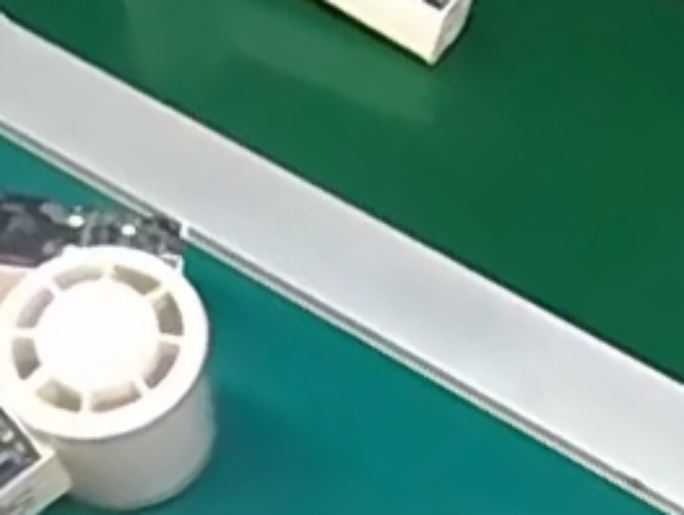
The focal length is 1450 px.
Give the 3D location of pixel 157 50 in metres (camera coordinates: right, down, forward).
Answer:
(-0.081, -0.091, 0.638)

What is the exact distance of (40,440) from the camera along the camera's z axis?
382 millimetres

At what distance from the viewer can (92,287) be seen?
393 millimetres

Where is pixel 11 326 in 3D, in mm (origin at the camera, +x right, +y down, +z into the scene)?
(-89, 18, 388)

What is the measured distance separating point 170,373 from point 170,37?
0.913ft

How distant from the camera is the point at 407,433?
436mm

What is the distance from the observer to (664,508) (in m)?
0.43

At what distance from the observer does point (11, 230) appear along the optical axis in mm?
432

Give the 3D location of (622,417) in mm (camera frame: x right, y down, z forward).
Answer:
(87, 50, 453)

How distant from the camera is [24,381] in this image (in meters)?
0.38

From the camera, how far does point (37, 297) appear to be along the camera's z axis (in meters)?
0.39

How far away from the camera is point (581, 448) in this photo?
1.431 feet

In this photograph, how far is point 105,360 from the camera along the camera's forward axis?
0.38 metres
